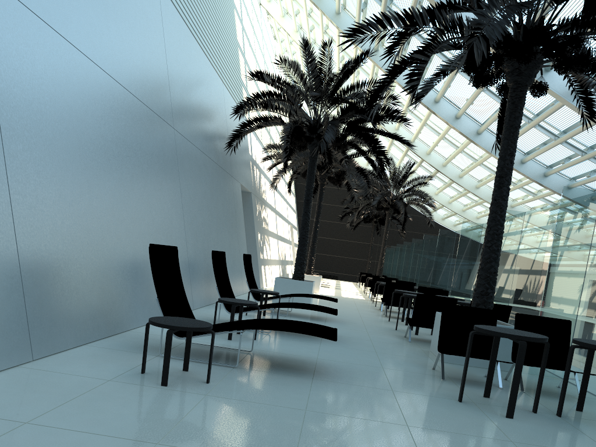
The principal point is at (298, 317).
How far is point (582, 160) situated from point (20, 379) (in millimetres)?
16822

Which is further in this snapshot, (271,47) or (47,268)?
(271,47)

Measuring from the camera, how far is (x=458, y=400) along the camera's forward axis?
508 cm

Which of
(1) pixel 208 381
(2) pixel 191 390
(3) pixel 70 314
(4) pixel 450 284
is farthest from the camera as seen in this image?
(4) pixel 450 284

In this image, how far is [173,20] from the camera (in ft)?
31.5

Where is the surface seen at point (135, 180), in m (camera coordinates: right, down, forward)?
(-2.28, -1.93, 7.15)

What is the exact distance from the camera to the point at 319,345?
7354mm

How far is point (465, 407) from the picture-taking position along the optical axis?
16.0ft

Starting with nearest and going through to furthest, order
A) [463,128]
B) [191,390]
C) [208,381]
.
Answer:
[191,390] → [208,381] → [463,128]

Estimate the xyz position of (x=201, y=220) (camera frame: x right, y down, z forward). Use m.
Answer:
(-2.00, -2.02, 10.51)

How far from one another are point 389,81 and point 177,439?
713cm

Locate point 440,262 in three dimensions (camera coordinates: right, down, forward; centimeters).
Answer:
(436, -168, 1547)

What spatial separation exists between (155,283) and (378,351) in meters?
3.59

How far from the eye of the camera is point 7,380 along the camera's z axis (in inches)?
151

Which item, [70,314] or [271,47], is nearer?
[70,314]

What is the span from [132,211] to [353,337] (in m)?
4.02

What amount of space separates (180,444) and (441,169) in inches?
948

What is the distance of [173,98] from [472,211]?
24.8 metres

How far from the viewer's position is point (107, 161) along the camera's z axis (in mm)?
6282

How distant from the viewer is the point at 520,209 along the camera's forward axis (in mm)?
24390

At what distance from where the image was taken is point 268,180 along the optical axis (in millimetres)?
22024

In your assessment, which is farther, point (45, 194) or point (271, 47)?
point (271, 47)

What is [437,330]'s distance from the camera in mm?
7915
